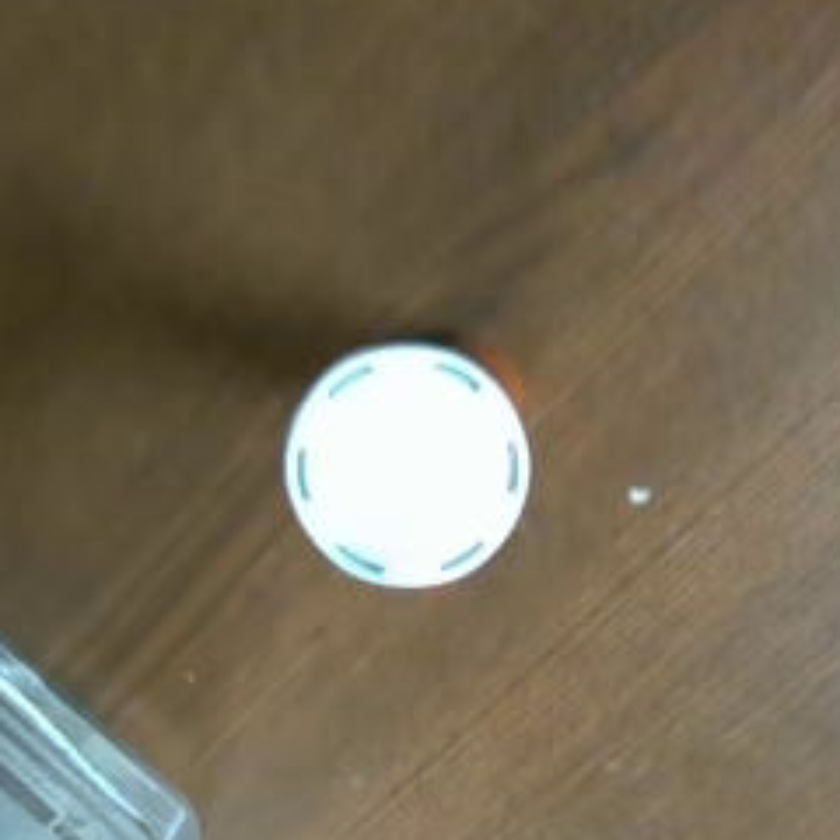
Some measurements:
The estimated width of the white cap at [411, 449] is 6.1 centimetres.
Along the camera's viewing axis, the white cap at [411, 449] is 28.3 centimetres out.
